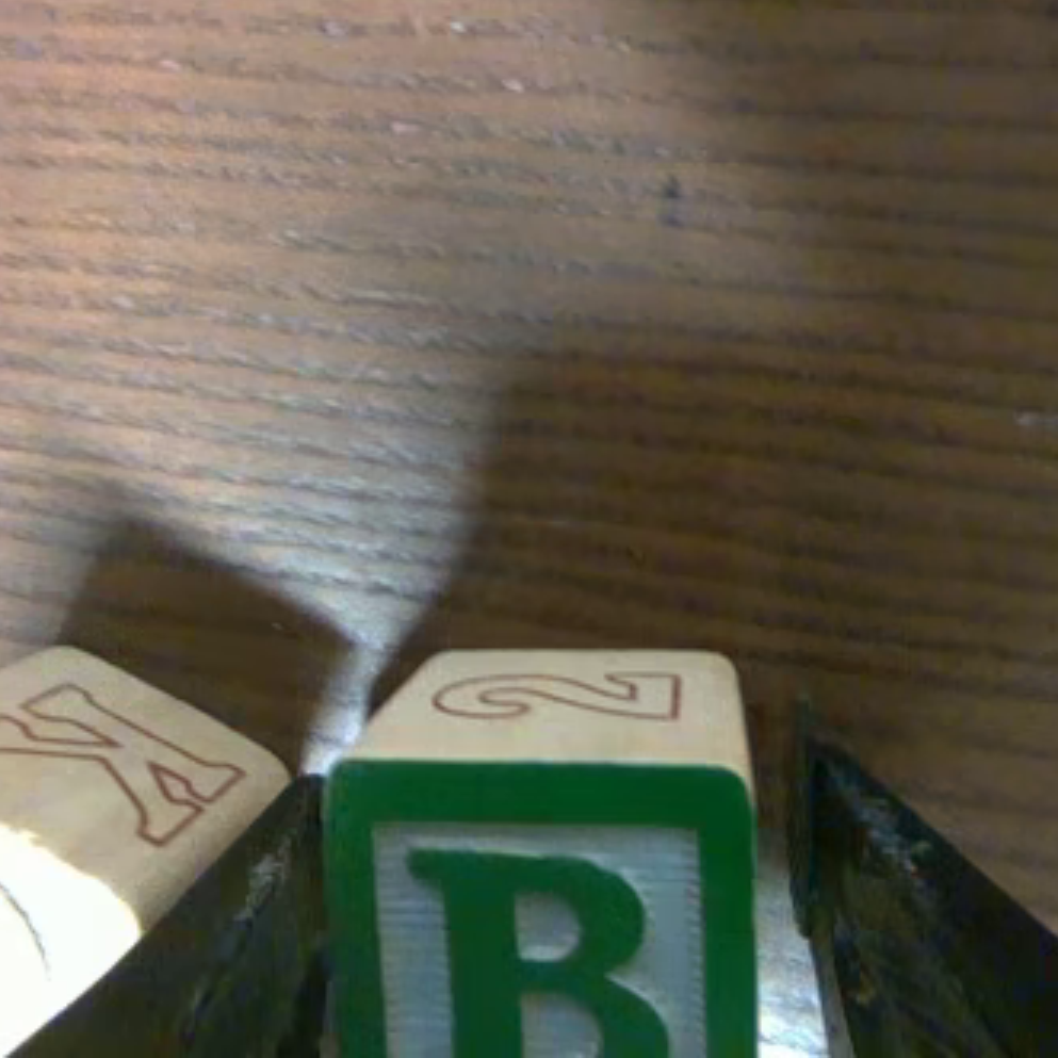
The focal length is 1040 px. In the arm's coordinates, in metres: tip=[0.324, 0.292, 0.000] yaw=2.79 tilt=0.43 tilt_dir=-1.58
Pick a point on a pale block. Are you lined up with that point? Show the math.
Pale block: at (11, 829)
Where the gripper would land: (539, 858)
Gap right in the picture ≈ -0.037 m
Gap up in the picture ≈ 0.008 m
Picture right, in the arm's axes = (cos(yaw), sin(yaw)) = (cos(2.79), sin(2.79)) = (-0.939, 0.344)
Picture up, in the arm's axes = (-sin(yaw), cos(yaw)) = (-0.344, -0.939)
Move = gap right * picture right + gap up * picture up = -0.037 * (-0.939, 0.344) + 0.008 * (-0.344, -0.939) = (0.032, -0.020) m
Goal = tip + move = (0.324, 0.292) + (0.032, -0.020) = (0.356, 0.272) m
Length of the move = sqrt(0.032^2 + (-0.020)^2) = 0.038 m
Lined up (within 0.02 m)? 0.038 >= 0.02, so no
